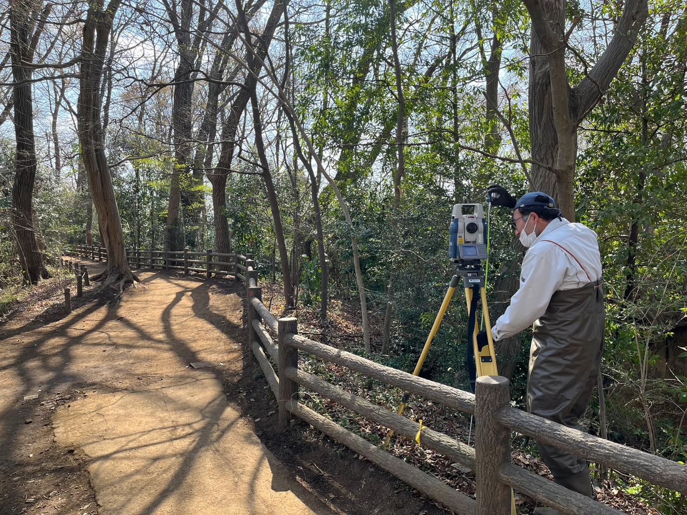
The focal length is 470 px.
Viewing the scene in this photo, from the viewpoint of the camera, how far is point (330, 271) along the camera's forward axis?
11500 millimetres

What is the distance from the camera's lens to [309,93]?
723 cm

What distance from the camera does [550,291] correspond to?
2596 millimetres

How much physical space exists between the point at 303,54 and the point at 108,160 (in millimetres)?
15701

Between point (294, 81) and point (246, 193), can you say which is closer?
point (294, 81)

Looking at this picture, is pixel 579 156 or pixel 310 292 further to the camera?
pixel 310 292

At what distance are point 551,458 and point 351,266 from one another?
7.22 metres

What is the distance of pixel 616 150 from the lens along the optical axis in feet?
18.1

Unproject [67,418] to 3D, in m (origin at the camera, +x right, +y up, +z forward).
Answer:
(-2.90, -1.70, 4.91)

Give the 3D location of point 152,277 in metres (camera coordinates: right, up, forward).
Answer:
(-6.35, -0.68, 15.49)

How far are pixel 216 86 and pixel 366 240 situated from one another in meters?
7.72

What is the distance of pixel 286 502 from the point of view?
3.30m

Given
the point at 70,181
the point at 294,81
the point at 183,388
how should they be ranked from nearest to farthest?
the point at 183,388
the point at 294,81
the point at 70,181

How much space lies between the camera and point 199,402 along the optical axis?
17.3 ft

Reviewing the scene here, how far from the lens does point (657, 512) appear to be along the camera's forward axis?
131 inches

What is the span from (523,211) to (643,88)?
3.95 metres

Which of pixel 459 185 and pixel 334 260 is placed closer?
pixel 459 185

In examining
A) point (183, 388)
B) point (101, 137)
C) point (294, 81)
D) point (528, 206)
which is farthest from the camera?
point (101, 137)

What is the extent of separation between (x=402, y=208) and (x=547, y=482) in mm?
4616

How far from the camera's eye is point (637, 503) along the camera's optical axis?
3535 mm

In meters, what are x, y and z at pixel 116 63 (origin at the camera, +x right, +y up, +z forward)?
(-4.07, 3.48, 8.37)

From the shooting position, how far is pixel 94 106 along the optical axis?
1103 centimetres

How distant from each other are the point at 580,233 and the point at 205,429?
147 inches
